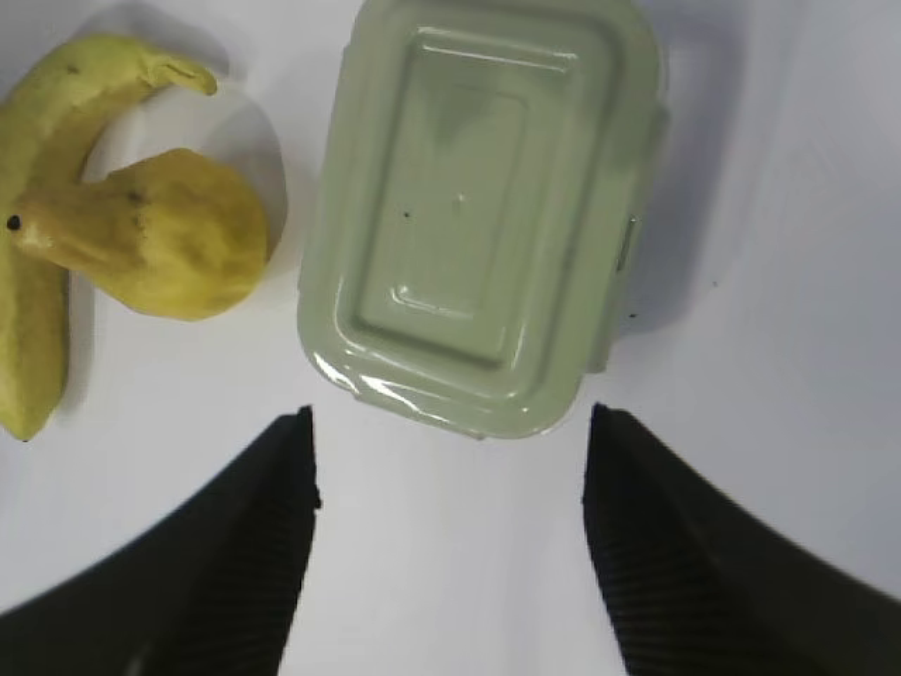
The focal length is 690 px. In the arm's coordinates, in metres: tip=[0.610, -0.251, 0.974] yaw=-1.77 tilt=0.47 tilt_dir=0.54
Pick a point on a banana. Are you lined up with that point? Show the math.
Banana: at (92, 78)
Going straight down, the gripper lands at: (542, 368)
Offset right in the picture ≈ -0.194 m
Offset up in the picture ≈ 0.108 m
Picture right, in the arm's axes = (cos(yaw), sin(yaw)) = (cos(-1.77), sin(-1.77)) = (-0.198, -0.980)
Picture up, in the arm's axes = (-sin(yaw), cos(yaw)) = (0.980, -0.198)
Move = offset right * picture right + offset up * picture up = -0.194 * (-0.198, -0.980) + 0.108 * (0.980, -0.198) = (0.144, 0.169) m
Goal = tip + move = (0.610, -0.251) + (0.144, 0.169) = (0.754, -0.082) m
Length of the move = sqrt(0.144^2 + 0.169^2) = 0.222 m
Lined up (within 0.02 m)? 0.222 >= 0.02, so no
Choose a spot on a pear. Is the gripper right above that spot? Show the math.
Pear: at (166, 235)
Going straight down, the gripper lands at: (542, 368)
Offset right in the picture ≈ -0.136 m
Offset up in the picture ≈ 0.042 m
Picture right, in the arm's axes = (cos(yaw), sin(yaw)) = (cos(-1.77), sin(-1.77)) = (-0.198, -0.980)
Picture up, in the arm's axes = (-sin(yaw), cos(yaw)) = (0.980, -0.198)
Move = offset right * picture right + offset up * picture up = -0.136 * (-0.198, -0.980) + 0.042 * (0.980, -0.198) = (0.068, 0.125) m
Goal = tip + move = (0.610, -0.251) + (0.068, 0.125) = (0.678, -0.126) m
Length of the move = sqrt(0.068^2 + 0.125^2) = 0.142 m
Lined up (within 0.02 m)? 0.142 >= 0.02, so no
